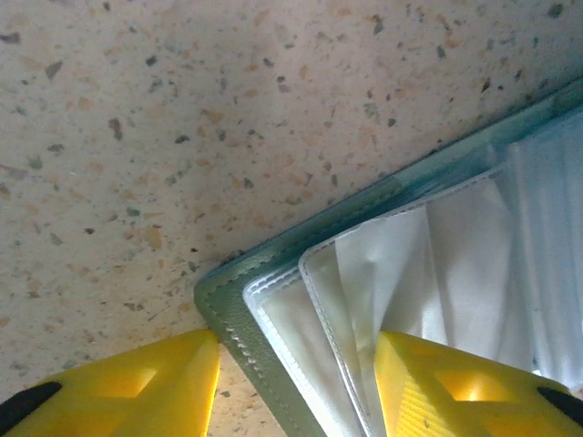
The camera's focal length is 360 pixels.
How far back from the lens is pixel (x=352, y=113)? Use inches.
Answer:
3.2 inches.
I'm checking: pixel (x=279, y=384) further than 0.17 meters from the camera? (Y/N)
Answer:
N
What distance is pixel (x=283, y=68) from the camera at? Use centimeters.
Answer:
7.5 centimeters from the camera.
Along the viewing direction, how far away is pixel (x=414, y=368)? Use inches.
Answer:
I'd estimate 2.7 inches.
